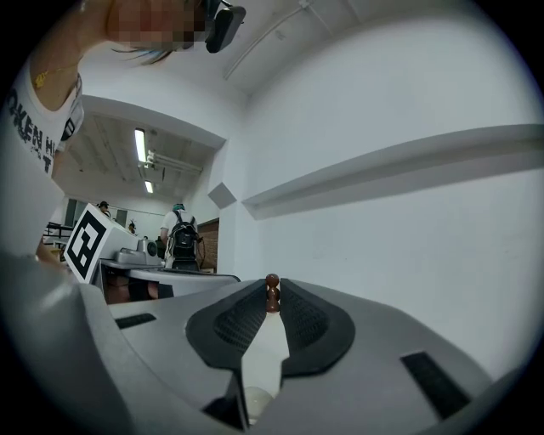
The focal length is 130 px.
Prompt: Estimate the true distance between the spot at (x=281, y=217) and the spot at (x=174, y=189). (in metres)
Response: 5.332 meters.

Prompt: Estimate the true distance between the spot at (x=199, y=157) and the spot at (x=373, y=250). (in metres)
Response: 3.699 meters.

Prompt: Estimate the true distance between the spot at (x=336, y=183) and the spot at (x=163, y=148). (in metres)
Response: 3.847 meters.

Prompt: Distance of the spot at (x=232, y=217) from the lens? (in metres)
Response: 1.124 meters.

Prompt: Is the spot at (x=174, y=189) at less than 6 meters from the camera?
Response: Yep.

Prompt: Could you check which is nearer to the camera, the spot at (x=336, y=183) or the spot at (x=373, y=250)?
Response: The spot at (x=373, y=250).

